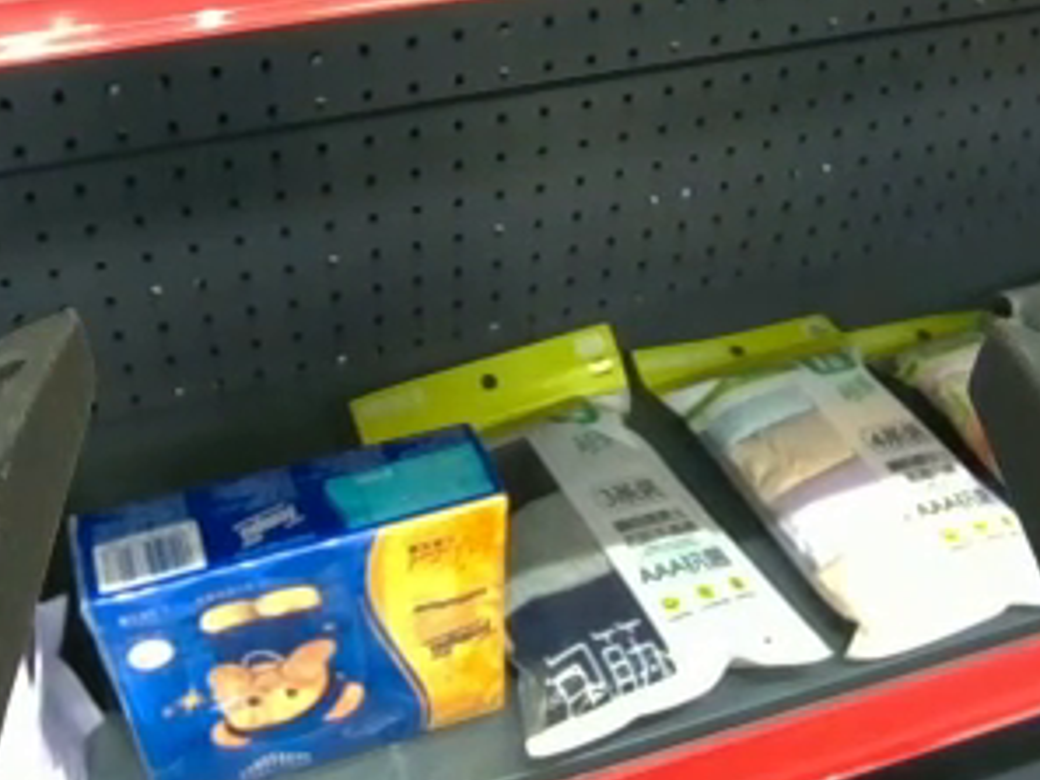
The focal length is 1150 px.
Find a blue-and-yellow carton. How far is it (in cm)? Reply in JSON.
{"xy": [299, 617], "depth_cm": 44.1}
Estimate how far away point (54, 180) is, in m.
0.56
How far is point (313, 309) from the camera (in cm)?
65.2
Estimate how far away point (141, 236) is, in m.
0.59
